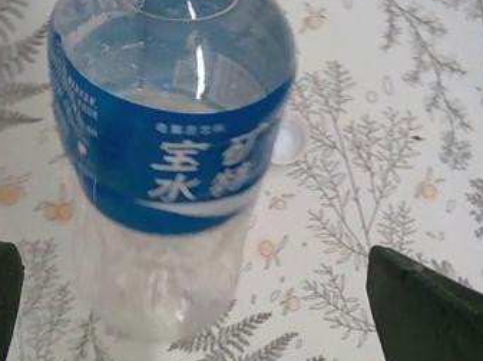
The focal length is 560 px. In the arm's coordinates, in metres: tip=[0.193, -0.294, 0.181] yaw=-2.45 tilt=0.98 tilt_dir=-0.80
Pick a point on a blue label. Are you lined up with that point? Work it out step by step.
Blue label: pixel (161, 171)
Where the gripper would land if lowered vertically: (230, 250)
Error right in the picture ≈ -0.004 m
Error up in the picture ≈ 0.020 m
Picture right, in the arm's axes = (cos(yaw), sin(yaw)) = (cos(-2.45), sin(-2.45)) = (-0.770, -0.638)
Picture up, in the arm's axes = (-sin(yaw), cos(yaw)) = (0.638, -0.770)
Move = error right × picture right + error up × picture up = -0.004 × (-0.770, -0.638) + 0.020 × (0.638, -0.770) = (0.016, -0.013) m
Goal = tip + move = (0.193, -0.294) + (0.016, -0.013) = (0.209, -0.307) m
Distance to move = √(0.016² + (-0.013)²) = 0.021 m
Lined up (within 0.02 m)? 0.021 ≥ 0.02, so no
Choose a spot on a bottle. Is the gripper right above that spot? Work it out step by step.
Bottle: pixel (174, 55)
Where the gripper would land if lowered vertically: (230, 250)
Error right in the picture ≈ 0.001 m
Error up in the picture ≈ 0.043 m
Picture right, in the arm's axes = (cos(yaw), sin(yaw)) = (cos(-2.45), sin(-2.45)) = (-0.770, -0.638)
Picture up, in the arm's axes = (-sin(yaw), cos(yaw)) = (0.638, -0.770)
Move = error right × picture right + error up × picture up = 0.001 × (-0.770, -0.638) + 0.043 × (0.638, -0.770) = (0.027, -0.034) m
Goal = tip + move = (0.193, -0.294) + (0.027, -0.034) = (0.220, -0.328) m
Distance to move = √(0.027² + (-0.034)²) = 0.043 m
Lined up (within 0.02 m)? 0.043 ≥ 0.02, so no
